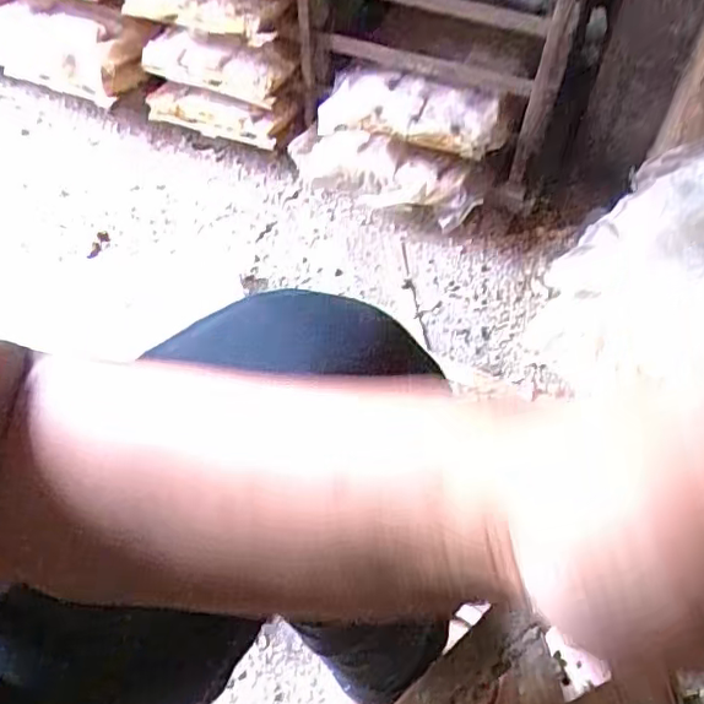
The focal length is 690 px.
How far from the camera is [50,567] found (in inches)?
9.02

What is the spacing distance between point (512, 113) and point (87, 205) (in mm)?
725

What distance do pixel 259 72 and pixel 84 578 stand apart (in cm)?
91.0

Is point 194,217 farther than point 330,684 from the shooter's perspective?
Yes

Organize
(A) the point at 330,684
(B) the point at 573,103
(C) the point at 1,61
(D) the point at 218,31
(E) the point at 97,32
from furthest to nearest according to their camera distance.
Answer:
(C) the point at 1,61
(E) the point at 97,32
(D) the point at 218,31
(B) the point at 573,103
(A) the point at 330,684

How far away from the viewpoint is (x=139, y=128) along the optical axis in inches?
48.15

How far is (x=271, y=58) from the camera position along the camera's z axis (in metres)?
1.00

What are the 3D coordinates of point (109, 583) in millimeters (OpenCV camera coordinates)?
(-78, 75, 224)

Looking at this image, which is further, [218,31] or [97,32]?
[97,32]

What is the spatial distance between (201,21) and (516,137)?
19.08 inches

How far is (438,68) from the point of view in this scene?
0.94m

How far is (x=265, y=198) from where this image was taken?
114.5cm

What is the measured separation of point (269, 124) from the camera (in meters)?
1.09

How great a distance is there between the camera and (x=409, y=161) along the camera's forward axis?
3.232 feet

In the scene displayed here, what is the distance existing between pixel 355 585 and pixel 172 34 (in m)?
1.05

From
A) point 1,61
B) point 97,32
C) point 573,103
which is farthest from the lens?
point 1,61

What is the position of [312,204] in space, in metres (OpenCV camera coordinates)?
(-0.065, -0.241, 1.125)

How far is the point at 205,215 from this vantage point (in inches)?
44.47

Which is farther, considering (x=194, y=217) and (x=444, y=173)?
(x=194, y=217)

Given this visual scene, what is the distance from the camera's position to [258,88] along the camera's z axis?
1.04 m

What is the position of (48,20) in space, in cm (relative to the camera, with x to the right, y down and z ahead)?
(-49.7, -54.3, 113.2)

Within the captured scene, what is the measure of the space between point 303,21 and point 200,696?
932 millimetres

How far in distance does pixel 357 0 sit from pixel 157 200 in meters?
0.45
